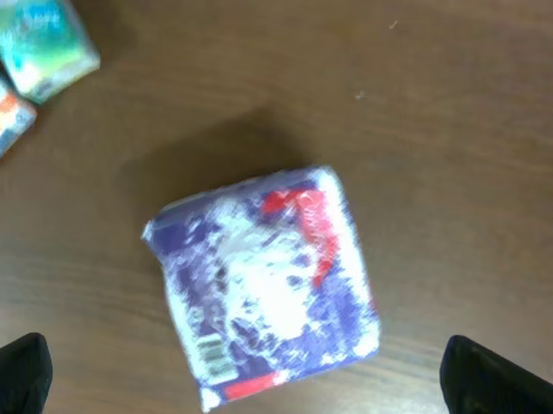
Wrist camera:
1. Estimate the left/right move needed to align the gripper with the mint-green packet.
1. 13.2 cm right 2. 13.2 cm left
2
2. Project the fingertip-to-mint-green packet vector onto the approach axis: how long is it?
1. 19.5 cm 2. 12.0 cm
1
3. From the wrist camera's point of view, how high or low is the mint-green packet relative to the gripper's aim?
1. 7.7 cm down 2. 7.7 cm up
2
